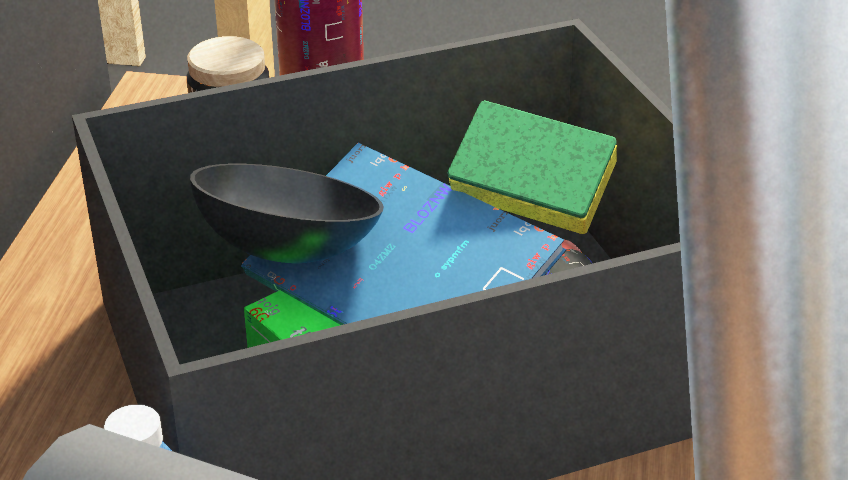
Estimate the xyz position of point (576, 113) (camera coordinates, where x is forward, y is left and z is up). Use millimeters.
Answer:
(1189, -123, 102)

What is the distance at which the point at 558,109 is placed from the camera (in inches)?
47.16

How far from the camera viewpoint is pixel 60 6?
1.325m

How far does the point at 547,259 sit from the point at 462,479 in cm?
15.8

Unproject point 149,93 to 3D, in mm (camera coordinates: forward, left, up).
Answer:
(1406, 262, 140)

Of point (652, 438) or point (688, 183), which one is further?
point (652, 438)

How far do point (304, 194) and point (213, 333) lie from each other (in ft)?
0.436

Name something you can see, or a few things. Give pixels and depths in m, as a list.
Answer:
- bowl (285, 201): 1.070 m

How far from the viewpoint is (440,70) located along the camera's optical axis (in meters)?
1.134

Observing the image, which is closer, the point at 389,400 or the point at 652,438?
the point at 389,400

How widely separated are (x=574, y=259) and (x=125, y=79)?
551 millimetres

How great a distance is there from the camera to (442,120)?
1.161m

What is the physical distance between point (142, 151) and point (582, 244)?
365 millimetres

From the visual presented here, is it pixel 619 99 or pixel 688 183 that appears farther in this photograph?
pixel 619 99

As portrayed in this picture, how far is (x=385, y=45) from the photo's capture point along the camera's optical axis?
343.8 centimetres

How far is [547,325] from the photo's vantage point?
910mm

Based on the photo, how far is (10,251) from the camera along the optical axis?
1.203m

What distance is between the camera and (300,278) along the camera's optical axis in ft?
3.392
